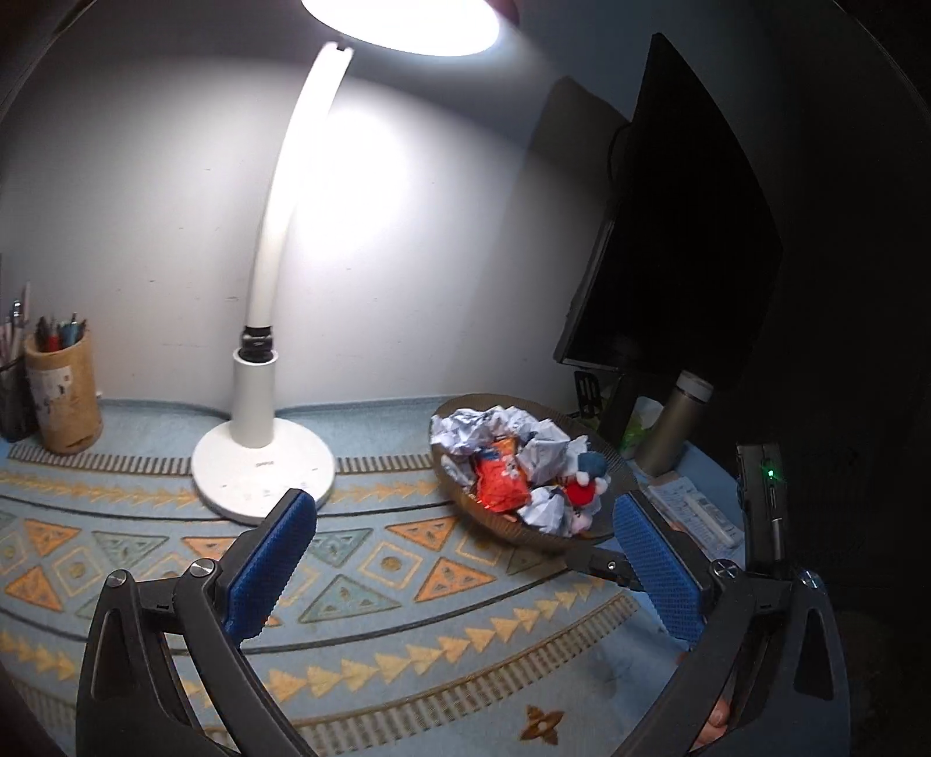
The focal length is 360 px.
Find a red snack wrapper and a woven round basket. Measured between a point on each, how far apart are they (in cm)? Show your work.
Red snack wrapper: pixel (502, 490), depth ≈ 34.4 cm
Woven round basket: pixel (518, 534), depth ≈ 30.0 cm
Difference across the image ≈ 3.3 cm
Depth difference = 34.4 - 30.0 = 4.4 cm
Straight-line distance = √(difference across the image² + depth difference²) = √(3.3² + 4.4²) = 5.5 cm
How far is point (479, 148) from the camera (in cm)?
36.8
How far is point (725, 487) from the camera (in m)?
0.504
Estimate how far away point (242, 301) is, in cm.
33.5
